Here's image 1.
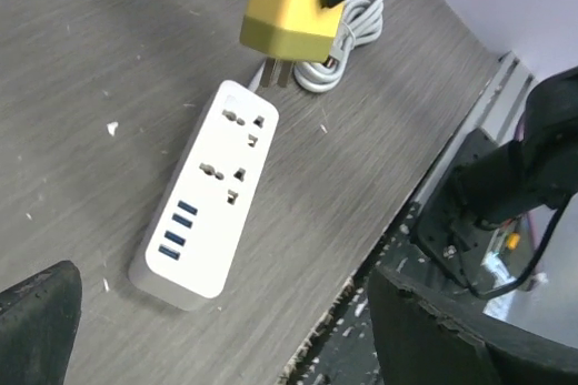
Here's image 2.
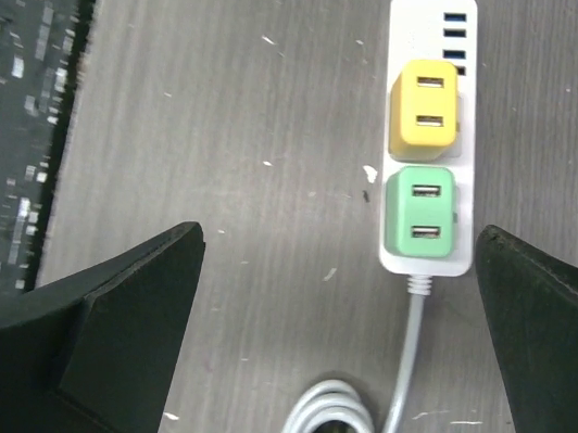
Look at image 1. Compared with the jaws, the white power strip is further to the left in the image.
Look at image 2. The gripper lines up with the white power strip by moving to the right.
